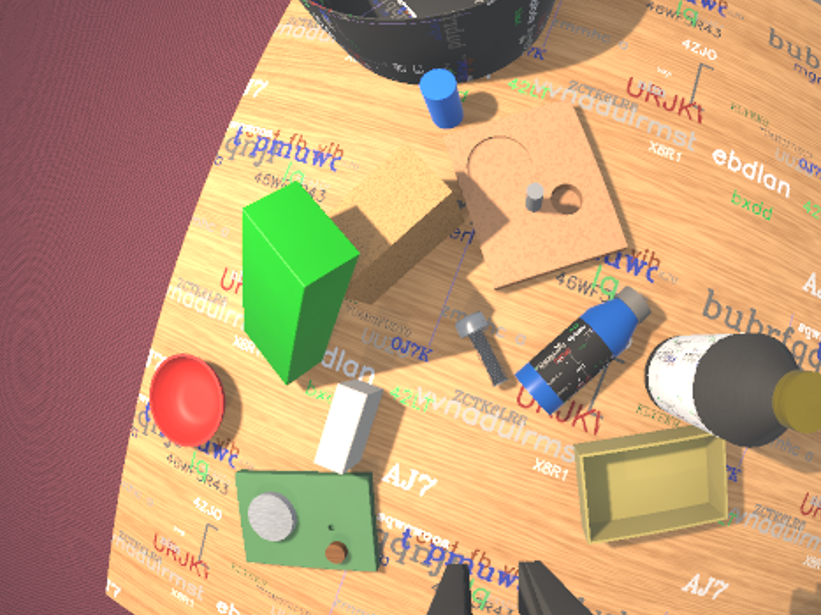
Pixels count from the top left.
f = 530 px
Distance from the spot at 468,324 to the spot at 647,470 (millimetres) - 199 mm
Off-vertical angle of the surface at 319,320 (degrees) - 0 deg
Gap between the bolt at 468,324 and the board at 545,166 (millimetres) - 21 mm
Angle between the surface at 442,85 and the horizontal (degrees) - 1 deg
